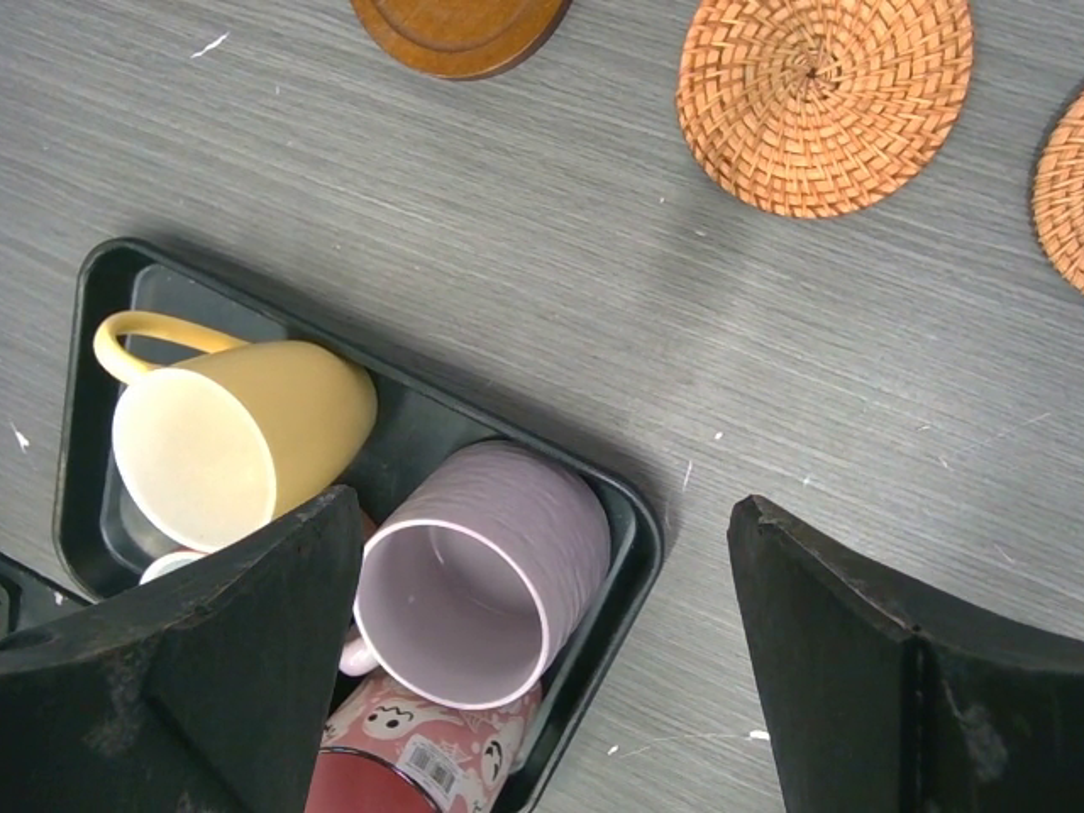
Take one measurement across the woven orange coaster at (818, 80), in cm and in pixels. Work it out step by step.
Real size ≈ 10.5 cm
Edge pixels: (678, 108), (959, 108)
Apparent size = 959 − 678 = 281 px
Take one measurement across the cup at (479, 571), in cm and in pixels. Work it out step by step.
Real size ≈ 11.8 cm
Edge pixels: (419, 693), (538, 455)
Apparent size = √((538 − 419)² + (693 − 455)²) = 266 px
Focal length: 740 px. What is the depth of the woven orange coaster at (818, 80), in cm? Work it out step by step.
Distance from the camera = focal length × real size / apparent size = 740 × 10.5 / 281 = 27.7 cm
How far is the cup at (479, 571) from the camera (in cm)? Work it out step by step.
Distance from the camera = focal length × real size / apparent size = 740 × 11.8 / 266 = 32.8 cm
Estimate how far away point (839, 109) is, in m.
0.281
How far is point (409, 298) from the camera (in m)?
0.364
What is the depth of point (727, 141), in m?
0.296
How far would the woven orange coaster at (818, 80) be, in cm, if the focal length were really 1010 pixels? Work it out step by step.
Distance from the camera = focal length × real size / apparent size = 1010 × 10.5 / 281 = 37.7 cm
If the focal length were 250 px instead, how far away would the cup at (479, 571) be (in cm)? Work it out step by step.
Distance from the camera = focal length × real size / apparent size = 250 × 11.8 / 266 = 11.1 cm
